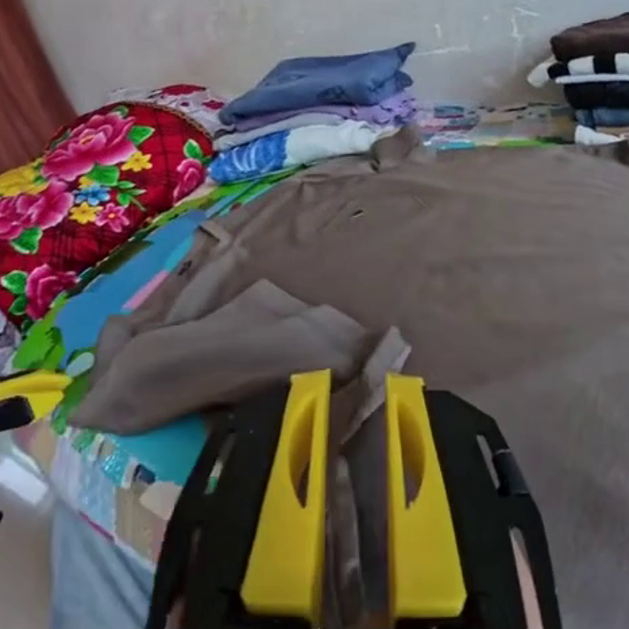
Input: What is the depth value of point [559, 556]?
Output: ~139 millimetres.
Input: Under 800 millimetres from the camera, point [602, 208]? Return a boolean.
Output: True
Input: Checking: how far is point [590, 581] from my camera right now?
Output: ~123 millimetres.
